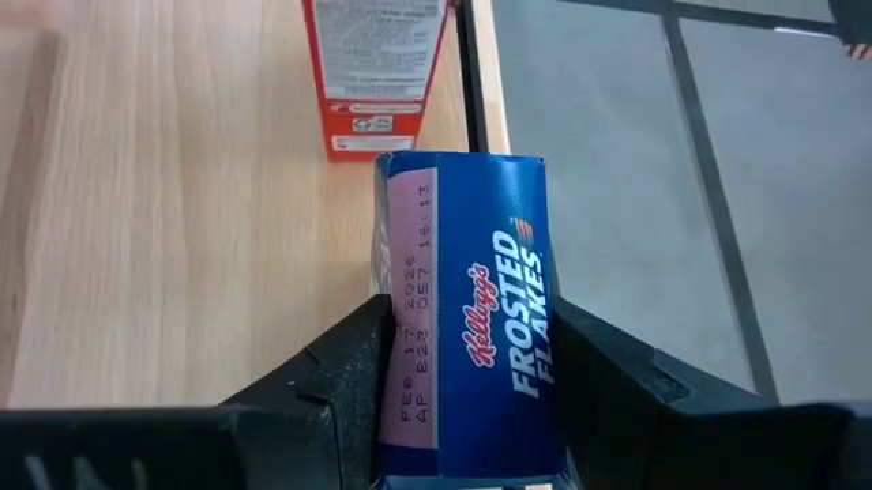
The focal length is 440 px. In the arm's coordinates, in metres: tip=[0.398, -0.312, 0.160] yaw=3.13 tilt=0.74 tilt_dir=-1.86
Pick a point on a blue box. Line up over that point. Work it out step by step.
Blue box: pixel (470, 320)
Where the gripper would land: (477, 317)
Gap right in the picture: about -0.010 m
Gap up in the picture: about -0.006 m
Picture right, in the arm's axes = (cos(yaw), sin(yaw)) = (cos(3.13), sin(3.13)) = (-1.000, 0.012)
Picture up, in the arm's axes = (-sin(yaw), cos(yaw)) = (-0.012, -1.000)
Move = gap right * picture right + gap up * picture up = -0.010 * (-1.000, 0.012) + (-0.006) * (-0.012, -1.000) = (0.010, 0.006) m
Target = tip + move = (0.398, -0.312) + (0.010, 0.006) = (0.408, -0.306) m
Distance to move = sqrt(0.010^2 + 0.006^2) = 0.012 m
Lined up before the move (within 0.02 m)? 0.012 < 0.02, so yes
